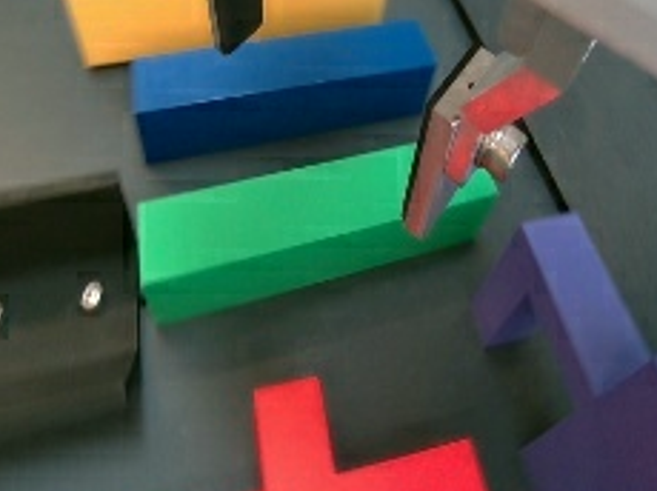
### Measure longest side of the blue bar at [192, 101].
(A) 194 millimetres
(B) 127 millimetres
A

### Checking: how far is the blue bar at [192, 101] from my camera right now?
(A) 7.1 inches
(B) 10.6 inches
B

